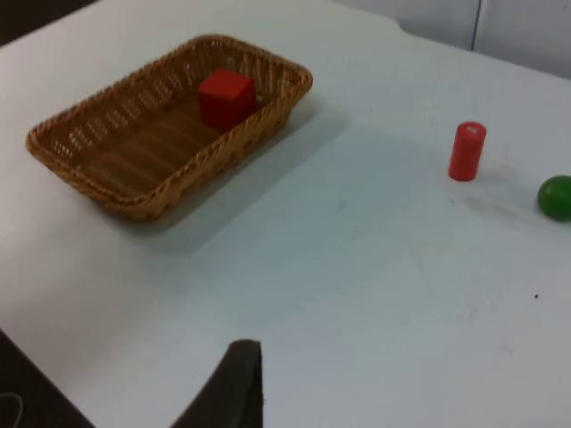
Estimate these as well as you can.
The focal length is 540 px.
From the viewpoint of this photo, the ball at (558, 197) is 0.516 metres away.
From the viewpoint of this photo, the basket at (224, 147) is 0.568 metres away.
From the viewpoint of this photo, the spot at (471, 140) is 0.544 metres away.
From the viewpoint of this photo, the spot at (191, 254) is 0.538 metres away.
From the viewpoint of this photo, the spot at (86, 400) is 0.438 metres away.
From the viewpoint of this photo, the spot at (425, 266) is 0.509 metres away.
